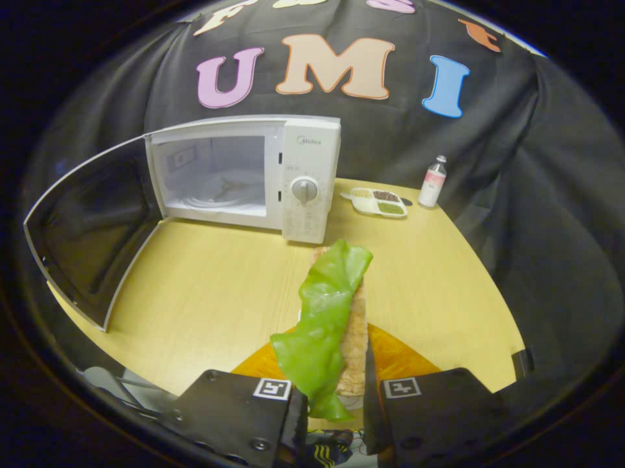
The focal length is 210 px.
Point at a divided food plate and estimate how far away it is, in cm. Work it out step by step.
Location: (374, 202)
Opposite edges: (343, 197), (406, 206)
Apparent span = √((406 - 343)² + (206 - 197)²) = 64 px
True span ≈ 18.7 cm
Depth = focal length · true span / apparent span = 210 · 18.7 / 64 = 61.4 cm
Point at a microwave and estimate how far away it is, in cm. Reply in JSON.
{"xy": [226, 169], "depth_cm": 47.2}
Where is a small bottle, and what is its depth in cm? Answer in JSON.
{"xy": [435, 176], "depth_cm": 55.1}
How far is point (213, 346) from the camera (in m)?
0.211
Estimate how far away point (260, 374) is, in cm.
7.3
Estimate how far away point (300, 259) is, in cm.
37.5
